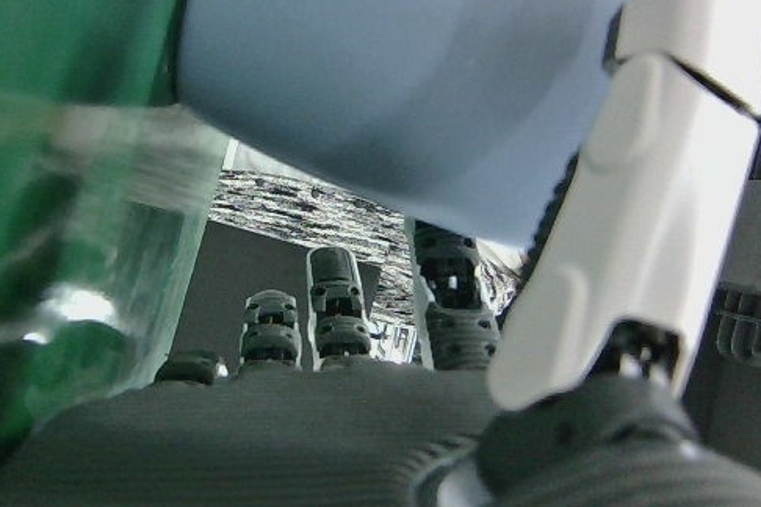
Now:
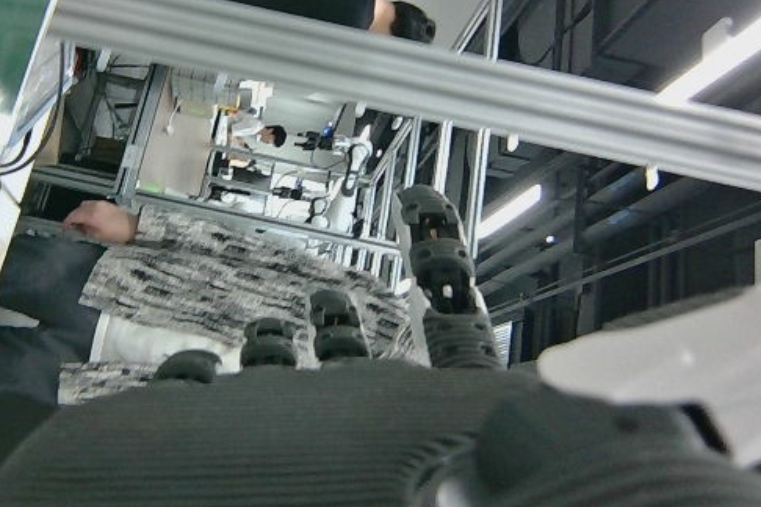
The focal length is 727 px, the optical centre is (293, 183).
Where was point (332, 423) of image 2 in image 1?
on the gripper
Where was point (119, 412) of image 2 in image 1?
on the gripper
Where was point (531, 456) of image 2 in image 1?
on the gripper
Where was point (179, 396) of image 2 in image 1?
on the gripper
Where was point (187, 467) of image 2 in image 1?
on the gripper
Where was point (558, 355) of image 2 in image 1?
on the gripper
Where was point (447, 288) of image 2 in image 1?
on the gripper
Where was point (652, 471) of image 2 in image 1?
on the gripper
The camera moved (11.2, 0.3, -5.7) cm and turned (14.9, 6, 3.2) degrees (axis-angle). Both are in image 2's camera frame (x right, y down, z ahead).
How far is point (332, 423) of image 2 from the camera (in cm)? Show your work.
Match in image 1: it moves with the camera, so can't triangulate
Estimated depth ≈ 8.6 cm
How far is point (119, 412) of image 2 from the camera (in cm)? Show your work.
Match in image 1: it moves with the camera, so can't triangulate
Estimated depth ≈ 9.0 cm
